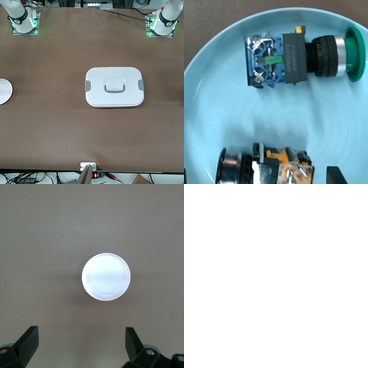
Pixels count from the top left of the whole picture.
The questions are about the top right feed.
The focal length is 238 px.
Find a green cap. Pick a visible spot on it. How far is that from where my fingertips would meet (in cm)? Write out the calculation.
Where the fingertips would meet: at (257, 172), depth ≈ 16.4 cm
Green cap: at (356, 54), depth ≈ 15.7 cm
Ahead = object depth - fingertip depth = 15.7 - 16.4 = -0.7 cm
Right of the fingertips ≈ 6.6 cm
Down from the fingertips ≈ -8.1 cm
Total distance = √(ahead² + right² + down²) = √((-0.7)² + 6.6² + (-8.1)²) = 10.5 cm
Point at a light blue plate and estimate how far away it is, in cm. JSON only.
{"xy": [207, 86], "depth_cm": 17.9}
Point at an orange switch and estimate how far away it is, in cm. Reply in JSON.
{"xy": [266, 180], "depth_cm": 16.4}
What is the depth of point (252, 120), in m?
0.19
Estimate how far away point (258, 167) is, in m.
0.16
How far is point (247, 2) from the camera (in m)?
0.18
